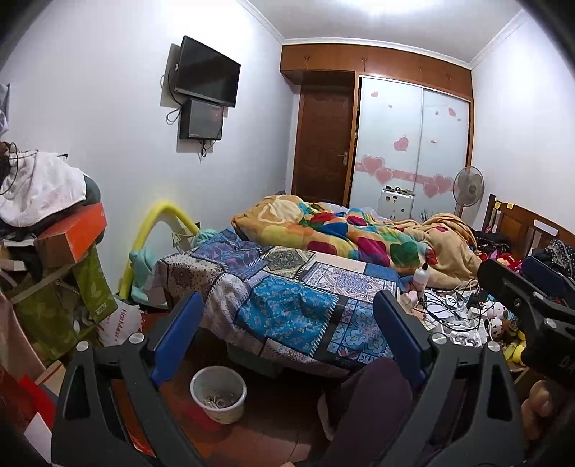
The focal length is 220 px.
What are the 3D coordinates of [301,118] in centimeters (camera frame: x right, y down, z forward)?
(20.4, -174.4, 308.4)

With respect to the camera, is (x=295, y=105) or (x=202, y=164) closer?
(x=202, y=164)

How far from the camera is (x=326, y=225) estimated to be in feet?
3.692

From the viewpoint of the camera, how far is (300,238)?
3.314 feet

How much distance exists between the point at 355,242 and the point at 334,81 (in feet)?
8.803

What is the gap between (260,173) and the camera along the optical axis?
8.438ft

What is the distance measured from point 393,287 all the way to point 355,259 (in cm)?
26.4

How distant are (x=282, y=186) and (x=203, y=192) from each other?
178.8cm

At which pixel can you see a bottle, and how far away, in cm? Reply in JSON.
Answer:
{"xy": [421, 276], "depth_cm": 77.5}

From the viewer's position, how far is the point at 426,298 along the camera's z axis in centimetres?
76.5

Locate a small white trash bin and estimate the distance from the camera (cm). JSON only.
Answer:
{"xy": [217, 393], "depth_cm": 64.4}

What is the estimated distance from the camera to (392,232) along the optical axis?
100.9cm

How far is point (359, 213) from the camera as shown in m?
1.482

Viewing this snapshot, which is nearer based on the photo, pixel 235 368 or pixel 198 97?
pixel 235 368

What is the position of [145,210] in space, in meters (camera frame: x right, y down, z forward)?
(-0.892, -0.132, 1.168)

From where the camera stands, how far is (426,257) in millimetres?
904

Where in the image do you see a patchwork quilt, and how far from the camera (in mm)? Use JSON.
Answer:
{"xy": [295, 298], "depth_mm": 641}

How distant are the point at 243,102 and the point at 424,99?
6.902 ft

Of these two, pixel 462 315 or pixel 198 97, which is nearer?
pixel 462 315

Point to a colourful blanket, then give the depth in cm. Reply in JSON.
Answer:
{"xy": [341, 233], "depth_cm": 105.1}

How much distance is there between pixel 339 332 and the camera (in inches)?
22.46
